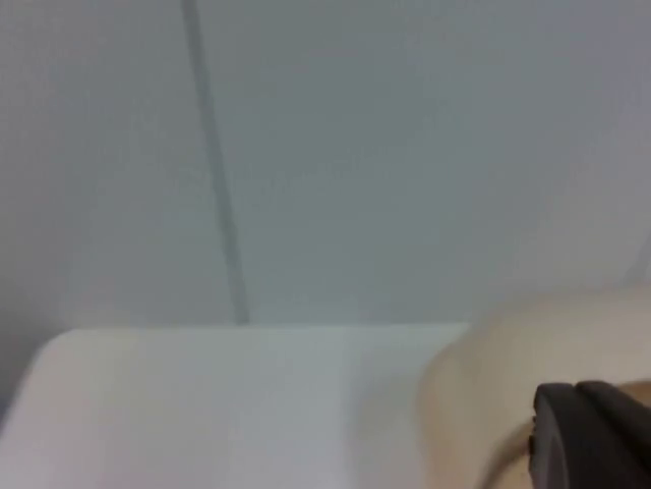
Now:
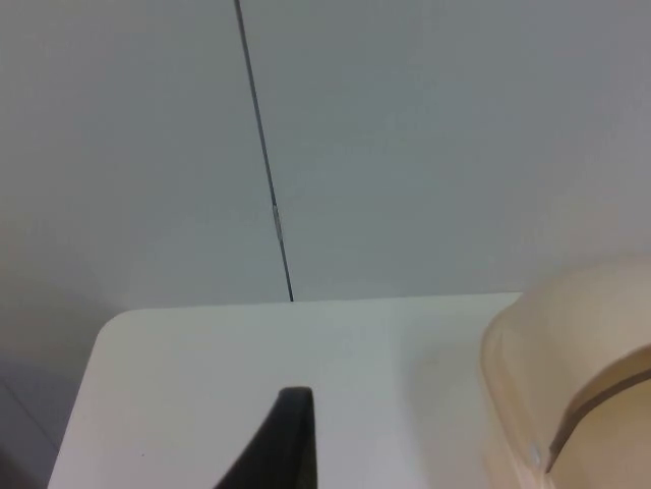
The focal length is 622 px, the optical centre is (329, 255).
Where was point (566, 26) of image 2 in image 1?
[522, 51]
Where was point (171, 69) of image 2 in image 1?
[113, 81]
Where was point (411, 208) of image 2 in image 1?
[368, 231]
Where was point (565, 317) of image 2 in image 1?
[505, 356]
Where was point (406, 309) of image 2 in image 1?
[365, 334]
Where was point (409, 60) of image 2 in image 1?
[361, 80]
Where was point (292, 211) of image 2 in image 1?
[245, 230]
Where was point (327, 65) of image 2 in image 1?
[276, 82]
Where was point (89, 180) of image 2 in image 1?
[31, 193]
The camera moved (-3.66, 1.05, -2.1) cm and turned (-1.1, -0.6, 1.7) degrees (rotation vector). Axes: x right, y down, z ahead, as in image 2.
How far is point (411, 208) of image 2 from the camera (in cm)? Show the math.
In image 1: (368, 231)
Lens distortion: small
Corrected for the turn = (368, 231) rotated by (1.1, 0.6, -1.7) degrees = (374, 218)
Disparity in x = 374 − 411 = -37 px
Pixels from centre = 374 − 329 = 45 px
Depth = (focal length × move right − pixels from centre × move ahead) ÷ disparity = (622 × (-3.66) − 45 × (-2.1)) ÷ (-37) = (-2276.52 − (-94.5)) ÷ (-37) = -2182.02 ÷ (-37) = 59.0 cm
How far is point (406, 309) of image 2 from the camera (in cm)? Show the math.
In image 1: (365, 334)
Lens distortion: small
Corrected for the turn = (365, 334) rotated by (1.1, 0.6, -1.7) degrees = (374, 321)
Disparity in x = 374 − 406 = -32 px
Pixels from centre = 374 − 329 = 45 px
Depth = (focal length × move right − pixels from centre × move ahead) ÷ disparity = (622 × (-3.66) − 45 × (-2.1)) ÷ (-32) = (-2276.52 − (-94.5)) ÷ (-32) = -2182.02 ÷ (-32) = 68.2 cm
